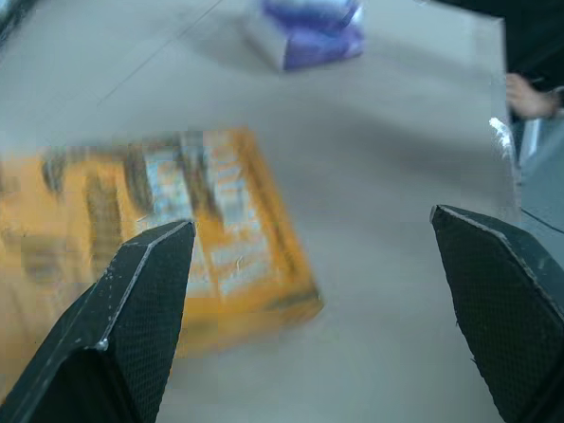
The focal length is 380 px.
For point 155,241 versus point 225,203, the deeper object is point 225,203.
The camera sees point 232,239 at a depth of 22 centimetres.
From the lens, point 191,151 is about 25 centimetres away.
Checking point 505,285 against point 290,16, the farther from the camera turns out to be point 290,16.
The vector from point 155,241 to point 505,285 has a length of 7 centimetres.
The actual distance between point 225,203 and point 232,239 is close to 3 centimetres.
The estimated distance from point 191,151 to point 225,150 is 2 centimetres.
